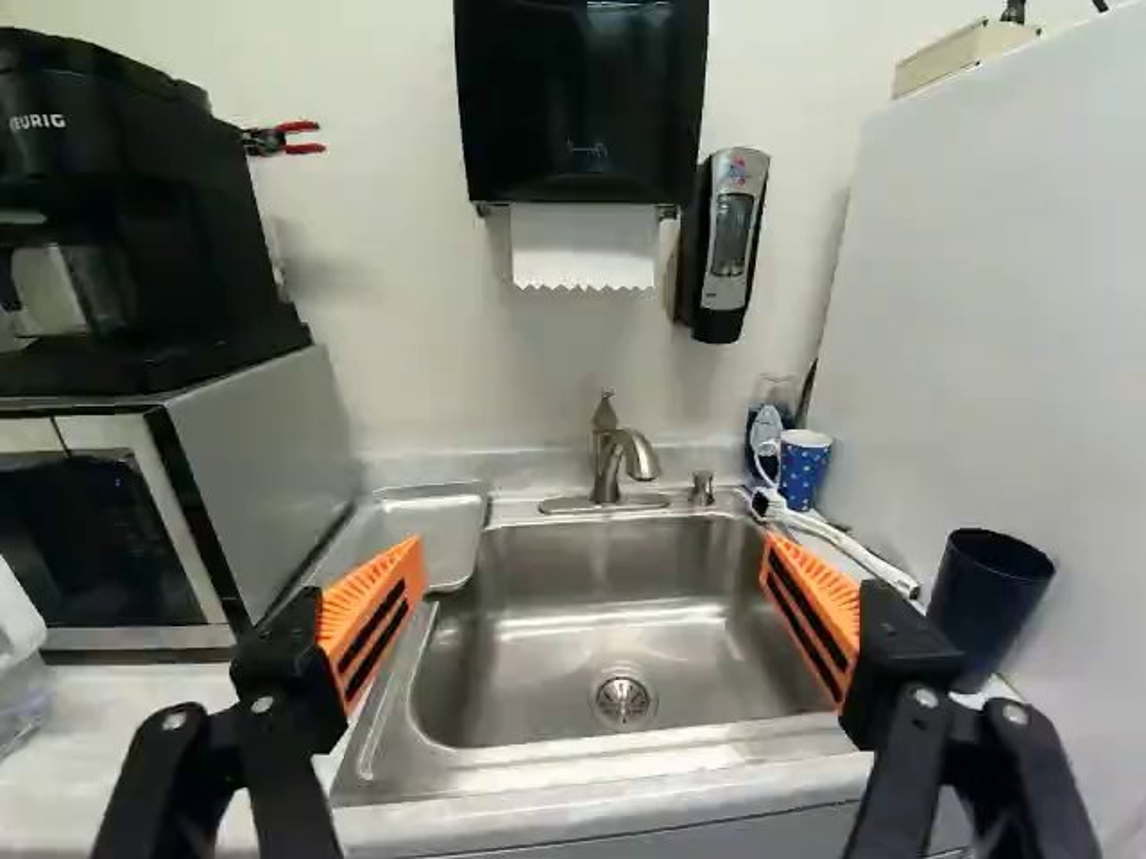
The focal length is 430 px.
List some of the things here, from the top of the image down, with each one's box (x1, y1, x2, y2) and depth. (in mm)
- black paper towel dispenser: [455, 0, 707, 204], 492 mm
- red handled pliers: [242, 120, 326, 157], 567 mm
- soap dispenser: [673, 147, 770, 344], 682 mm
- silver microwave: [0, 345, 356, 650], 432 mm
- clear plastic container: [743, 374, 799, 487], 834 mm
- blue patterned paper cup: [779, 430, 833, 512], 760 mm
- metal faucet: [589, 430, 661, 505], 616 mm
- metal tray: [301, 481, 489, 594], 802 mm
- stainless steel sink: [333, 492, 852, 805], 785 mm
- dark blue cup: [928, 528, 1055, 693], 408 mm

